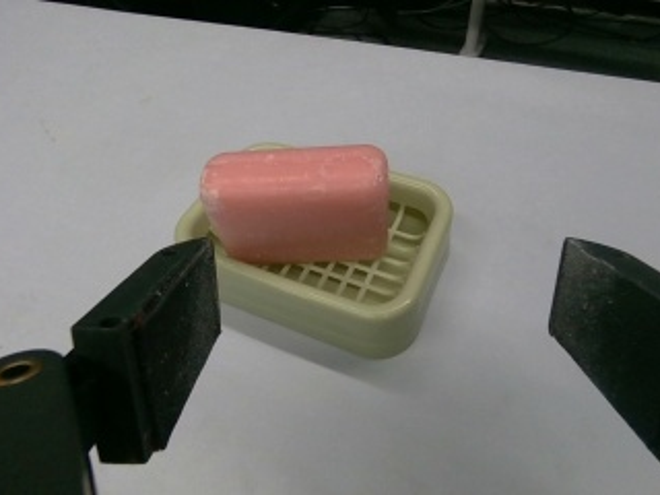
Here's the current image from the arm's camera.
Need depth of the spot at (545, 316) from the camera. I need it in meters. Just the number.
Answer: 0.21
What's the distance from my viewpoint to the spot at (54, 314) (meters)? Just the number.
Answer: 0.23
The pink oblong soap bar at (298, 201) is how far from the camera (meters)? Just the number.
Answer: 0.18
Checking: how far is the spot at (374, 178) from my camera right now (meters)? Just the number.
Answer: 0.18
